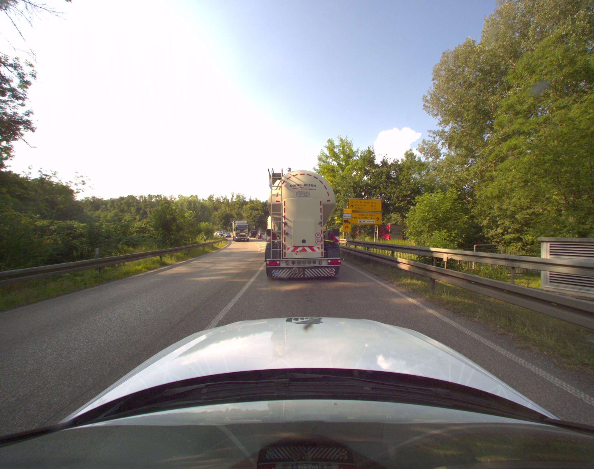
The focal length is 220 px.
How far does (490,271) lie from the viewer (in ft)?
27.9

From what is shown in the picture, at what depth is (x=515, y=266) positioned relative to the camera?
229 inches

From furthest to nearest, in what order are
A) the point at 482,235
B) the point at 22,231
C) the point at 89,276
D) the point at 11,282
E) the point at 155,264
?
the point at 482,235
the point at 22,231
the point at 155,264
the point at 89,276
the point at 11,282

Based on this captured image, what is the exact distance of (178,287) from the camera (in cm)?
647

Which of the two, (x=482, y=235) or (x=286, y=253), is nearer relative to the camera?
(x=286, y=253)

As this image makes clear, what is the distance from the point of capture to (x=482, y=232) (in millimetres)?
23599

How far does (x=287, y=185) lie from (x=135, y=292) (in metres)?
5.39

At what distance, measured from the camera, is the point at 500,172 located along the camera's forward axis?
18.3 metres

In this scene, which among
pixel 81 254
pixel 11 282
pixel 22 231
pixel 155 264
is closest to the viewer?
pixel 11 282

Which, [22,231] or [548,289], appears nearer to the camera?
[548,289]

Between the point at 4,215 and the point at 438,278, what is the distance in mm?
19167

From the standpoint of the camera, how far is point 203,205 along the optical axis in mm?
48505

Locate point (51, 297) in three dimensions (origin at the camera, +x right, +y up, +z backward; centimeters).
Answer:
(-647, -165, -576)

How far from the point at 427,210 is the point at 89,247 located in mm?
25989

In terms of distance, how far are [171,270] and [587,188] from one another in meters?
16.6

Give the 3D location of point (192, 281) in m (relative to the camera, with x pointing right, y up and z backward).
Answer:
(-3.62, -1.58, -7.41)

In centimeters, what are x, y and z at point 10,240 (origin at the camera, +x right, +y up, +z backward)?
(-1471, -37, -1126)

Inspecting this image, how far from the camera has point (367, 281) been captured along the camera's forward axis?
7.01 m

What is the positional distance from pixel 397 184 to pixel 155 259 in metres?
23.6

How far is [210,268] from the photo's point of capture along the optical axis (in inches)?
394

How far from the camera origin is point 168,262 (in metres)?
12.6

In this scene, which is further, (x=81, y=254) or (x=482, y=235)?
(x=482, y=235)

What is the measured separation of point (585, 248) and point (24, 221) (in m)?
26.8
